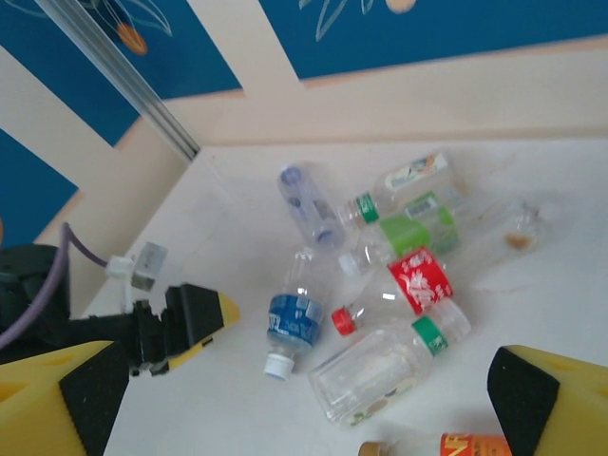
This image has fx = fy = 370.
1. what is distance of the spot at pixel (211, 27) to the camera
571mm
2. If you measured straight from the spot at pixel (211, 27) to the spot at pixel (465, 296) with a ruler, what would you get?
525mm
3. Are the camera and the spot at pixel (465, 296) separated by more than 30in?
No
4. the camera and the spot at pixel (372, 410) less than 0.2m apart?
No
